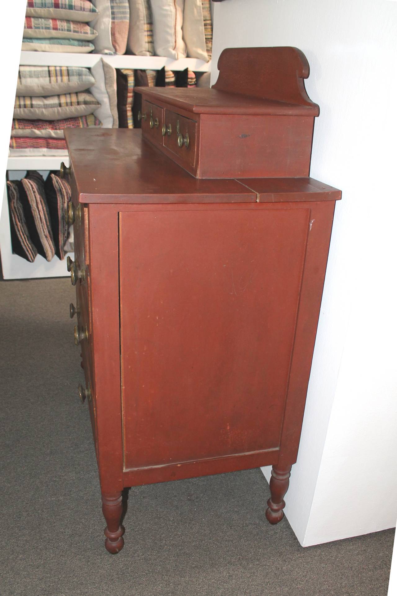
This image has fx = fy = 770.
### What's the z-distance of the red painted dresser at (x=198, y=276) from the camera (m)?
Around 1.90 m.

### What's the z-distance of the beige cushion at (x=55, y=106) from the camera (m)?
About 3.71 m from the camera.

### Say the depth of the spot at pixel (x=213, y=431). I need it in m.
2.09 m or so.

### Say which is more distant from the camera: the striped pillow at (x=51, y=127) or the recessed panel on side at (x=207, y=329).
I'd go with the striped pillow.

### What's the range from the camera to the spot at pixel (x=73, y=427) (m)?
I'd say 2.73 m.

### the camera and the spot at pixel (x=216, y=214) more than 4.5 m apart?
No.

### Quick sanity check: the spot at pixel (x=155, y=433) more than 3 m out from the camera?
No.

